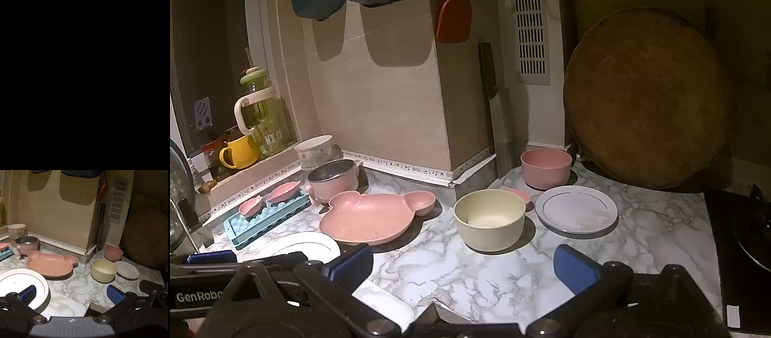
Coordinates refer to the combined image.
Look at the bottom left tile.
Give the 3D distance separating the surface at (34, 255) and the marble counter at (77, 286). Roughly is fine.
=> Roughly 258 mm
Give the 3D distance separating the surface at (45, 304) and the surface at (45, 233). Roughly is fine.
=> Roughly 392 mm
Give the 3D distance separating the surface at (82, 213) and the surface at (50, 304). Roughly is fine.
=> Roughly 376 mm
Give the 3D distance separating the surface at (42, 306) and the surface at (100, 252). Roughly is fine.
=> Roughly 510 mm
Determine whether the surface at (50, 304) or the marble counter at (77, 286) is closer to the camera.
=> The surface at (50, 304)
Give me the range from the camera to the surface at (100, 252). Roughly is fine.
=> Roughly 712 mm
what is distance of the surface at (45, 233) to the camera
Roughly is fine.
=> Roughly 571 mm
